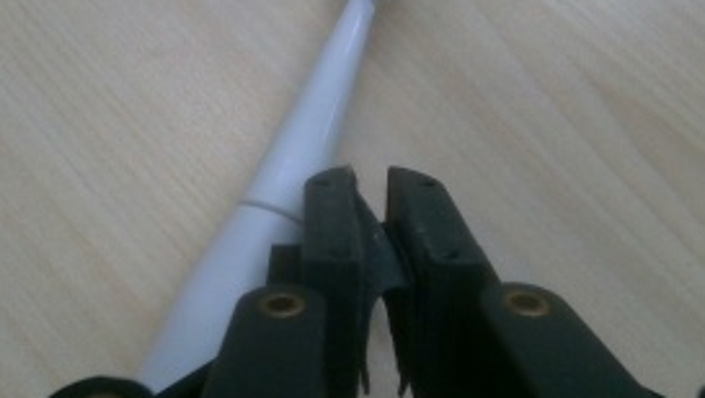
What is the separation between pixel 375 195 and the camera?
0.416ft

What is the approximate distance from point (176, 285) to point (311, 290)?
0.06 m

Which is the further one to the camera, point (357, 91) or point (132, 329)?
point (357, 91)

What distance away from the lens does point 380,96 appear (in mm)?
138

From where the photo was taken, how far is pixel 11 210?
11.4cm

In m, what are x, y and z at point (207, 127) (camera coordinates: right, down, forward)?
(-0.034, -0.016, 0.128)

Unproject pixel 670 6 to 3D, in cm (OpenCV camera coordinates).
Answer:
(9.1, -5.5, 16.4)

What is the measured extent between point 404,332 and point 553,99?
9.1cm

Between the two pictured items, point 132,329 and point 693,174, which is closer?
point 132,329

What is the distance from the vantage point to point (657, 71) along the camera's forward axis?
0.16 meters

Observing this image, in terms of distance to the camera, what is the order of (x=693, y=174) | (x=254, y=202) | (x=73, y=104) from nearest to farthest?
(x=254, y=202) → (x=73, y=104) → (x=693, y=174)

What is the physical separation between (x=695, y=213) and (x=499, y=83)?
58 millimetres

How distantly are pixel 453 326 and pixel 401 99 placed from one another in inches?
2.97

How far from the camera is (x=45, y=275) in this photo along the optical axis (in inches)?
4.42

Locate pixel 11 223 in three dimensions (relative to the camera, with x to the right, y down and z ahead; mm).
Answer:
(-72, 5, 114)

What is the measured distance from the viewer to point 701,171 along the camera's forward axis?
0.15 m

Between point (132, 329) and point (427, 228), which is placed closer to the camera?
point (427, 228)

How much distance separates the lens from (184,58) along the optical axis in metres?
0.13

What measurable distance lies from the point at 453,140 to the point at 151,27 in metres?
0.08

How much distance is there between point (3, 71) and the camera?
0.401ft

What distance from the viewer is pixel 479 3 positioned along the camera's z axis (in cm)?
15.2

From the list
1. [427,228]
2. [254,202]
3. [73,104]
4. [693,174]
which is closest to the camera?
[427,228]

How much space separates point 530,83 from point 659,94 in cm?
3.7
